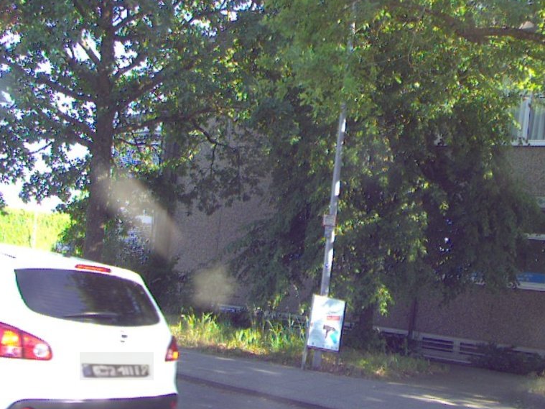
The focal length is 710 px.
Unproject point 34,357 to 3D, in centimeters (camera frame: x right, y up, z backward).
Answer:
(-145, -91, -431)

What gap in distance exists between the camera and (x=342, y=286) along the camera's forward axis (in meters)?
13.9

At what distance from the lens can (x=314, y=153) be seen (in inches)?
527

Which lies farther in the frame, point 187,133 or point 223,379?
point 187,133

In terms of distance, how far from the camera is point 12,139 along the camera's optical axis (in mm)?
17605

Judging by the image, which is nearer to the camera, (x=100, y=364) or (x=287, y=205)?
(x=100, y=364)

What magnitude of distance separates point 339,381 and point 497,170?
18.7ft

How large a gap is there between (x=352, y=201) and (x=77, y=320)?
10.0m

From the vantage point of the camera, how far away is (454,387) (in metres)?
12.0

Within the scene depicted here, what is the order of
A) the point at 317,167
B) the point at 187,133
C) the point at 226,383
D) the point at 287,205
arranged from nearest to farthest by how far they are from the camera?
1. the point at 226,383
2. the point at 317,167
3. the point at 287,205
4. the point at 187,133

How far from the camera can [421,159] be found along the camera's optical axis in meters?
14.8

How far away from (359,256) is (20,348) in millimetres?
10352

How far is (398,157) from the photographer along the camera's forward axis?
1442 centimetres

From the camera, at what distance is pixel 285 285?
548 inches

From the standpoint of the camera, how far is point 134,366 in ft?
15.5

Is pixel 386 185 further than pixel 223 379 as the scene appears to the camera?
Yes

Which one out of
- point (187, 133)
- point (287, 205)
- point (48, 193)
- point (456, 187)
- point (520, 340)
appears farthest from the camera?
point (187, 133)

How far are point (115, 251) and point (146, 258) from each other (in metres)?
0.85

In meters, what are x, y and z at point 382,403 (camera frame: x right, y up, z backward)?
(1.52, -2.63, -9.47)

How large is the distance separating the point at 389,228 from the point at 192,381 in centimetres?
922

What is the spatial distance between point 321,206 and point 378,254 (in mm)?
1453

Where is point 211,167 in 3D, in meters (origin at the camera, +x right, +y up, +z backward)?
(-2.11, 1.21, -25.33)

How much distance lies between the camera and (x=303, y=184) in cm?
1458
